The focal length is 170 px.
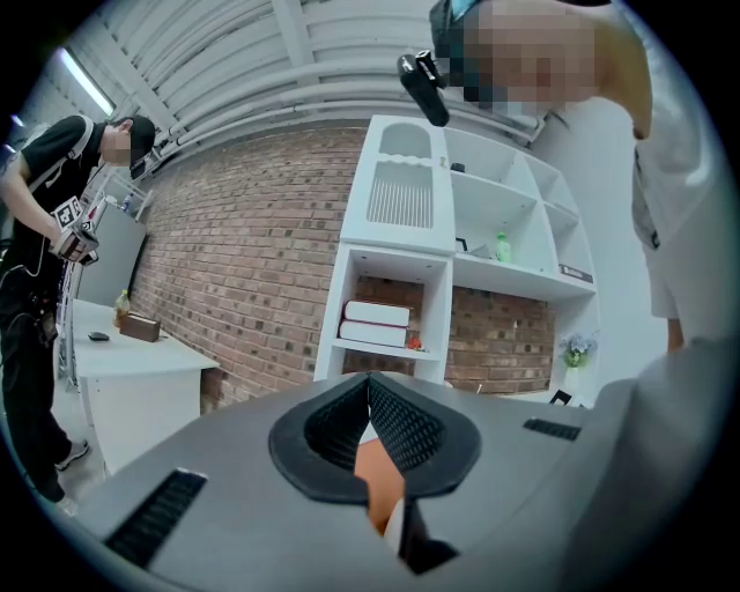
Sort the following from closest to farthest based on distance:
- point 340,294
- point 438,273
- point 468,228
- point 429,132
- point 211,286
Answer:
point 340,294 → point 438,273 → point 429,132 → point 468,228 → point 211,286

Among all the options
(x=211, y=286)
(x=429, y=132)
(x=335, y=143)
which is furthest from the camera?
(x=335, y=143)

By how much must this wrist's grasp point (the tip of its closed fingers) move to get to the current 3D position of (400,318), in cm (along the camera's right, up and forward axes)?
(7.9, -2.4, 32.3)

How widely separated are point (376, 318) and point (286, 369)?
51.5 cm

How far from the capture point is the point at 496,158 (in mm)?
603

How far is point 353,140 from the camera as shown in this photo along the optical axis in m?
0.974

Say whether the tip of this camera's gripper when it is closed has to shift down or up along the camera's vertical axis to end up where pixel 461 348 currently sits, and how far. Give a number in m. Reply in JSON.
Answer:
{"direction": "down", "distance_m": 0.201}

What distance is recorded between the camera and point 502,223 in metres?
0.652

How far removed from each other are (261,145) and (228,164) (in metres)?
0.326

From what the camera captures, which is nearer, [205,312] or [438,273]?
[438,273]

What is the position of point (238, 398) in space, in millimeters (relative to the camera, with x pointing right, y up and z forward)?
(-614, -532, 641)

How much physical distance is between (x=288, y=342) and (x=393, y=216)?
64.4 centimetres

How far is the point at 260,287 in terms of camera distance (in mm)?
762

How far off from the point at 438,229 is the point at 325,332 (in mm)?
385

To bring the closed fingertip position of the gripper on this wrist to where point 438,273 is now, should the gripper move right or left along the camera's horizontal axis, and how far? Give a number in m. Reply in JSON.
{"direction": "right", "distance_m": 0.198}

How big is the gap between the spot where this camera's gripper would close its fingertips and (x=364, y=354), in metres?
0.601

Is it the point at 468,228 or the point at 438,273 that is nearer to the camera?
the point at 438,273

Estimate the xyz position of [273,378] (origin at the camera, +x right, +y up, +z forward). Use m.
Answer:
(-0.409, -0.400, 0.661)

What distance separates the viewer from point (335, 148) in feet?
3.144

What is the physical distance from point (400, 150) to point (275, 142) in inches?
46.28

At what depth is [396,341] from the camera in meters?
0.420

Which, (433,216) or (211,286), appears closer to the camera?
(433,216)

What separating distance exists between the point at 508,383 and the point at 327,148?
1.671 meters

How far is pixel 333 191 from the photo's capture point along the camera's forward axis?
34.02 inches

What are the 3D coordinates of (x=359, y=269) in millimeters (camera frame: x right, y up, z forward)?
(-26, 62, 598)

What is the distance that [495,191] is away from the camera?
0.506 metres

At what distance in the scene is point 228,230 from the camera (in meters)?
0.858
